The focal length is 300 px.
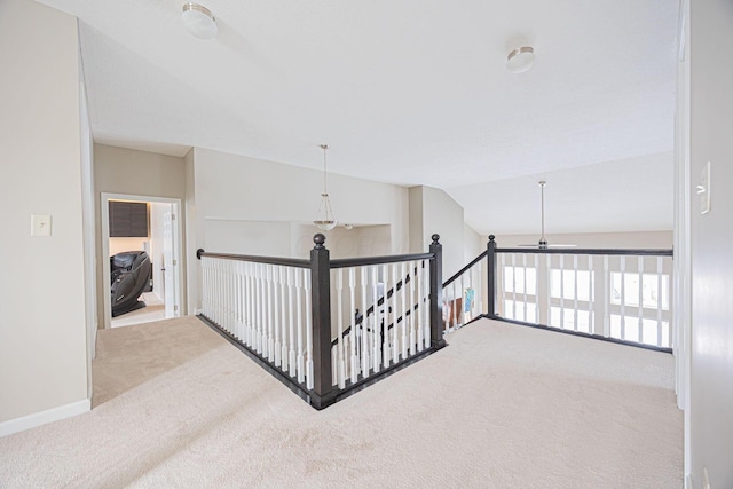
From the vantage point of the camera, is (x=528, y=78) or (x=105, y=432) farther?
(x=528, y=78)

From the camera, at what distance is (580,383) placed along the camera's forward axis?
2.09 metres

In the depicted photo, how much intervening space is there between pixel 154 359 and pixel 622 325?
449 cm

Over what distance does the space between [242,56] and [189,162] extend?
9.19 ft

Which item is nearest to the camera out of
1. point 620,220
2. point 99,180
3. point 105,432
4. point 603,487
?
point 603,487

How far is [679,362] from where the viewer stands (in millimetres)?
1643

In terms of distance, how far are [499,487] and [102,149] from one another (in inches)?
218

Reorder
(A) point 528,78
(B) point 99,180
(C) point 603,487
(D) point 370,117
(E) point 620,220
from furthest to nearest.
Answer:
(E) point 620,220 > (B) point 99,180 > (D) point 370,117 > (A) point 528,78 > (C) point 603,487

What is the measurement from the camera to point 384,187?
6727 mm

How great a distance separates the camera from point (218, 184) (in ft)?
14.3

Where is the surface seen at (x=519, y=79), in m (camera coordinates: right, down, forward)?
(1.27, -1.37, 2.47)

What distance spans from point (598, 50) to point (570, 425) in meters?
2.46

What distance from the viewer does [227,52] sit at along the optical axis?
2115 mm

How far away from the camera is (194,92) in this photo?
269 cm

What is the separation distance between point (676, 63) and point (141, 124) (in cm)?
501

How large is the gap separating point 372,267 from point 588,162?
15.7 feet

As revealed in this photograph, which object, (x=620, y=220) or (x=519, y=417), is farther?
(x=620, y=220)

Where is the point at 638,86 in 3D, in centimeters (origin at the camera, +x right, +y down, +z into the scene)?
(238, -138, 260)

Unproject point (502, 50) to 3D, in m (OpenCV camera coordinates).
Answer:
(0.96, -1.36, 2.09)

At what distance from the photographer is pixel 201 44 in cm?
203

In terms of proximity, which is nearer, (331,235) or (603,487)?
(603,487)

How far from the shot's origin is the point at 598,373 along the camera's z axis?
87.3 inches

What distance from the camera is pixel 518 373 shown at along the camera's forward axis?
2262 millimetres
